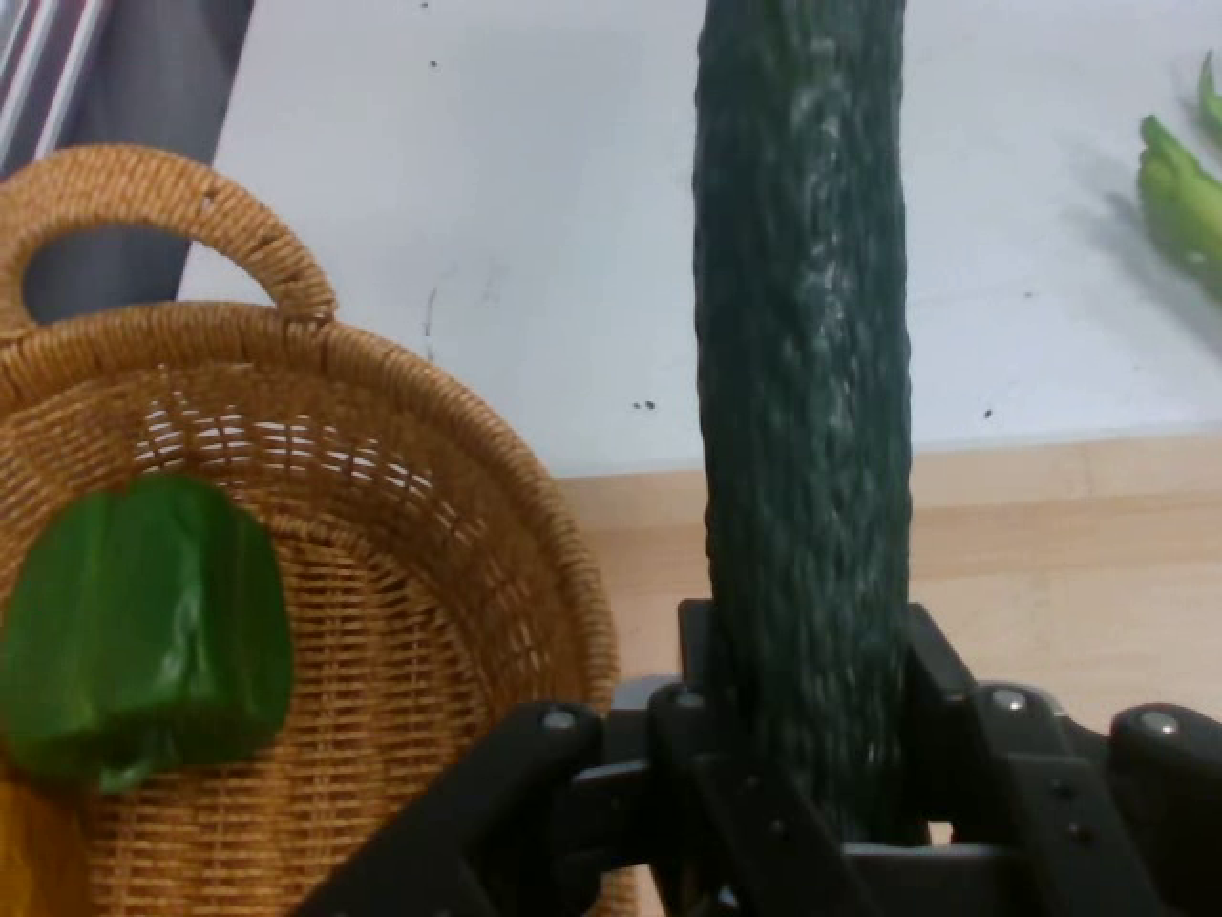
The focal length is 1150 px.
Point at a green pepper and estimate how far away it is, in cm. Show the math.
Location: (144, 640)
Edge pixels: (147, 476), (147, 780)
Size in pixels = 780 - 476 = 304 px
Real size ≈ 8.3 cm
Distance = focal length × real size / size in pixels = 1150 × 8.3 / 304 = 31.4 cm
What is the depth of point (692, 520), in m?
0.39
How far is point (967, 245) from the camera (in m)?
0.42
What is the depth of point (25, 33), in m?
0.59
